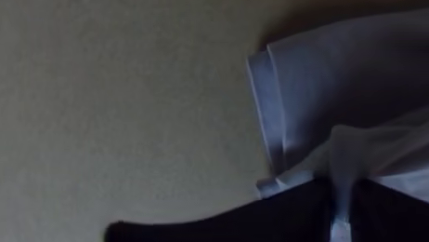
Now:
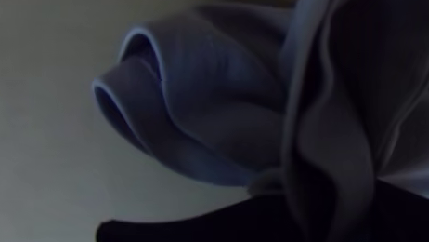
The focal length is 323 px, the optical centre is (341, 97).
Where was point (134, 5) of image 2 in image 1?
[169, 49]
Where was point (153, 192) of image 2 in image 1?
[218, 180]
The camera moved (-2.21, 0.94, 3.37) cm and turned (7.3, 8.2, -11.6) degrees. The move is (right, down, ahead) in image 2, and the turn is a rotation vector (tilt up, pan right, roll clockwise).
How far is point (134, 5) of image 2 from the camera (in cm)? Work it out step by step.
Same point in image 1: (169, 49)
Lens distortion: too large to triangulate
Depth by eye ~ 9.9 cm
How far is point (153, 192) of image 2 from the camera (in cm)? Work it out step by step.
Same point in image 1: (218, 180)
Lens distortion: too large to triangulate
Depth by eye ~ 10.1 cm
